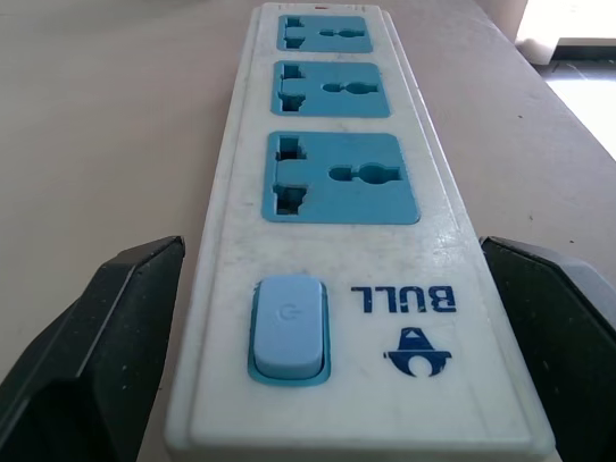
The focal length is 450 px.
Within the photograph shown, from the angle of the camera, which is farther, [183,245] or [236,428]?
[183,245]

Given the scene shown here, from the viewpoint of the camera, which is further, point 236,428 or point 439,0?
point 439,0

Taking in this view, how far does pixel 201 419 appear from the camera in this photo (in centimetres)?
6.4

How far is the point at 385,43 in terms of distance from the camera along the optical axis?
152mm

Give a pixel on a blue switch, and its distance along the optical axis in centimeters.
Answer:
(290, 326), 7.2 centimeters

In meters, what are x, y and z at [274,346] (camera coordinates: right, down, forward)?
(-0.005, 0.018, 0.069)

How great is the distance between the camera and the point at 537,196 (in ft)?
0.494

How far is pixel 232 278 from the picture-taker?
0.082m

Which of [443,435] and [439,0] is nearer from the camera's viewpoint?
[443,435]

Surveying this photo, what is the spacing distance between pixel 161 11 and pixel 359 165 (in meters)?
0.199

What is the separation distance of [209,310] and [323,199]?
3.5cm

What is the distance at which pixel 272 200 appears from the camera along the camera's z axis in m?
0.097

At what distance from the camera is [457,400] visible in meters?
0.067

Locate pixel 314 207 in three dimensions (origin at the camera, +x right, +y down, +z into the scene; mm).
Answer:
(1, -5, 95)

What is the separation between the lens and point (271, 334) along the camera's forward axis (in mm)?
71

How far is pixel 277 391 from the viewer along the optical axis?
67 millimetres

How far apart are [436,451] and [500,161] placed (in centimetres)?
12.6

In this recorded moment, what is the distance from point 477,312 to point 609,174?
0.387 feet
